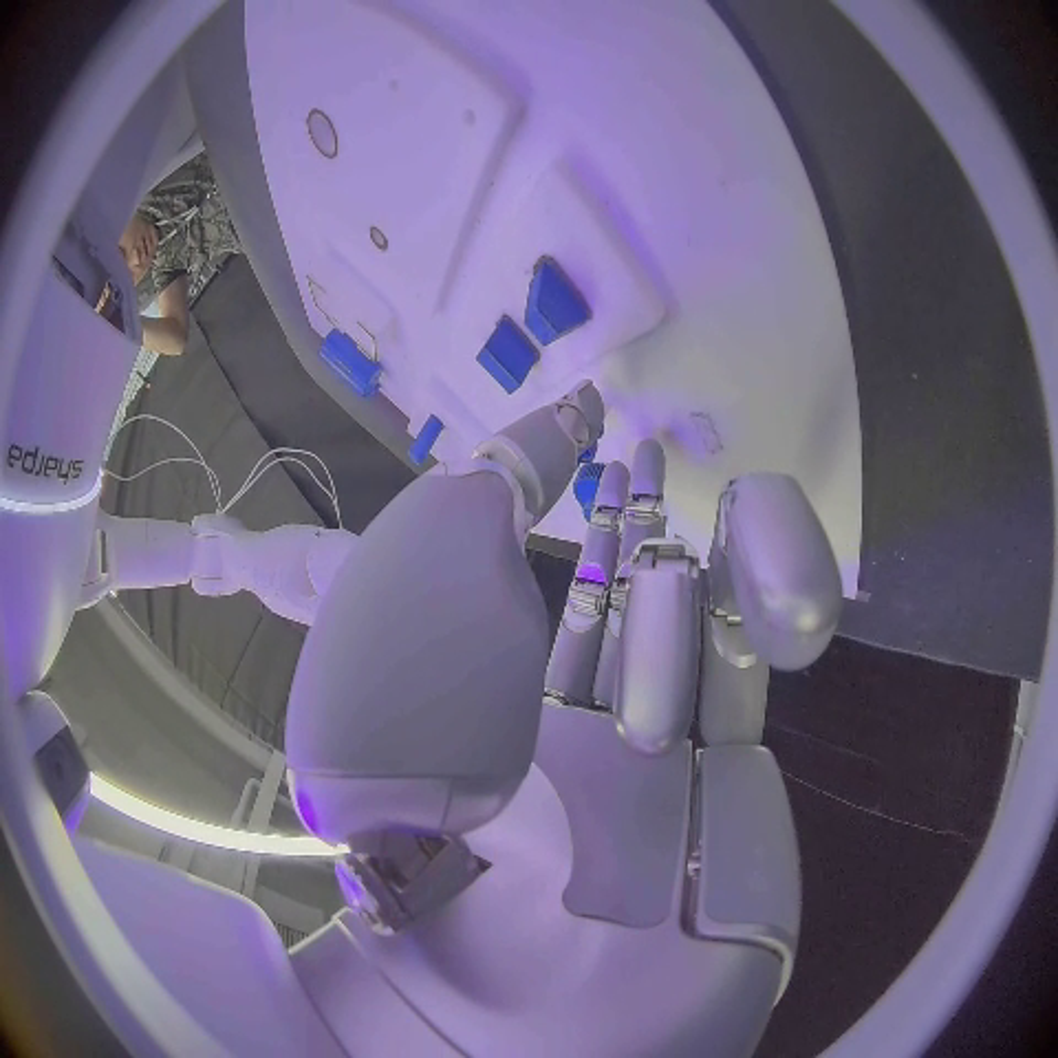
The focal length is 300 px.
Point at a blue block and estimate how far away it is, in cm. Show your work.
Position in the image: (556, 307)
Opposite edges: (533, 280), (567, 331)
Span in pixels = sqrt((567 - 533)^2 + (331 - 280)^2) = 61 px
Actual span ≈ 1.8 cm
Distance from the camera = focal length * actual span / span in pixels = 300 * 1.8 / 61 = 8.9 cm
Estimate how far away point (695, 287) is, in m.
0.072
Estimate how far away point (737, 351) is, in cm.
7.8
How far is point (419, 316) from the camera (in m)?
0.160
